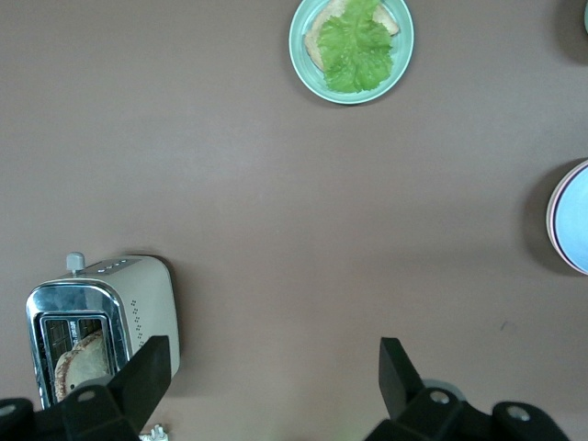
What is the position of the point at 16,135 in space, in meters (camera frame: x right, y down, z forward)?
(-0.525, -0.167, 0.662)

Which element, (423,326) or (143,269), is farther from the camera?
(423,326)

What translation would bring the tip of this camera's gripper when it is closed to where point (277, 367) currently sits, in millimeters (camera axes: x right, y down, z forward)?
(-28, 212, 520)

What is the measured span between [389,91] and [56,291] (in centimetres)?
60.0

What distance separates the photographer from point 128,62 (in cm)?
62.6

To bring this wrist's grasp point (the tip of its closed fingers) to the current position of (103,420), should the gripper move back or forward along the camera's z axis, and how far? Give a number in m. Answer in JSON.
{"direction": "back", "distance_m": 0.069}

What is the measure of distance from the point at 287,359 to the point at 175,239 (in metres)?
0.311

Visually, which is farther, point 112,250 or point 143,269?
point 112,250

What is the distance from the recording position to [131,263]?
61.1 centimetres

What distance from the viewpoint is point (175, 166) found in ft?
2.117

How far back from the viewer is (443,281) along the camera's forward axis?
0.633 metres

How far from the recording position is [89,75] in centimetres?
63.5

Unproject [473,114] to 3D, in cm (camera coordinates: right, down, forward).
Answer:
(29.5, -18.4, 59.0)

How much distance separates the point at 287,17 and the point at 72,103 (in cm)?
41.7

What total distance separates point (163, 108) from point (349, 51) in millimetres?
335

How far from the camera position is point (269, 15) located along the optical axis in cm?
59.5

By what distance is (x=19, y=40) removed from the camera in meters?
0.636

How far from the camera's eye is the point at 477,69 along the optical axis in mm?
580

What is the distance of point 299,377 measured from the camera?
68.3 centimetres

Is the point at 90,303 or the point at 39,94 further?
the point at 39,94

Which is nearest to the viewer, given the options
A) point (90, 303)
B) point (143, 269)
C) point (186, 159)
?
point (90, 303)

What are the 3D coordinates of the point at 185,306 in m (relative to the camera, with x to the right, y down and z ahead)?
(-0.215, 0.158, 0.683)

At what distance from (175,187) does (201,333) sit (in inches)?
11.19

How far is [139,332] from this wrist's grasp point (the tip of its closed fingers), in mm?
453

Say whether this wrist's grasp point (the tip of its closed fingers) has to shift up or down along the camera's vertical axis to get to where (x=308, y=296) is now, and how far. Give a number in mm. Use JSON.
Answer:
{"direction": "down", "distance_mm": 70}

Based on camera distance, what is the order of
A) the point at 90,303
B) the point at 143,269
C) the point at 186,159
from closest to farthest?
the point at 90,303 < the point at 143,269 < the point at 186,159

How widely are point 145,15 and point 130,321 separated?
0.514m
